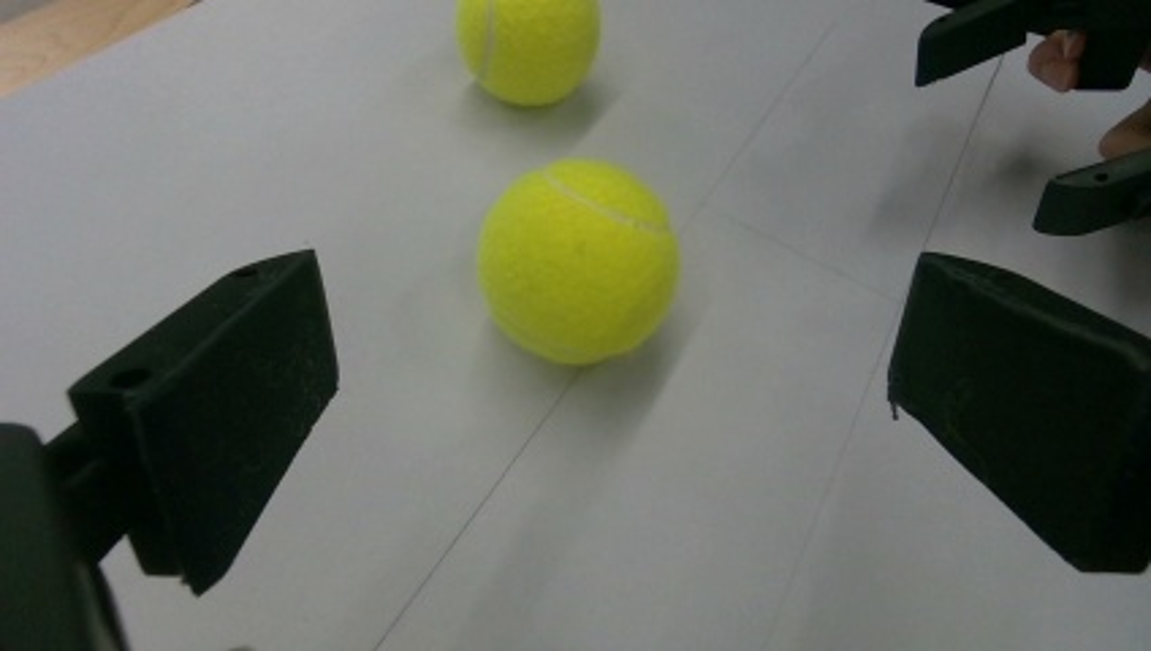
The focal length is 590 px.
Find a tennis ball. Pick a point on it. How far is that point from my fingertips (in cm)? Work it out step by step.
Where the fingertips would meet: pixel (600, 300), depth ~ 10.8 cm
Tennis ball: pixel (576, 237), depth ~ 16.7 cm
Forward = object depth - fingertip depth = 16.7 - 10.8 = 5.9 cm
Right of the fingertips ~ -0.4 cm
Down from the fingertips ~ -2.0 cm
Distance = sqrt(forward**2 + right**2 + down**2) = sqrt(5.9**2 + (-0.4)**2 + (-2.0)**2) = 6.2 cm
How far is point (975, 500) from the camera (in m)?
0.20
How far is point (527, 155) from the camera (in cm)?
27.4
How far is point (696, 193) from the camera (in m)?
0.27
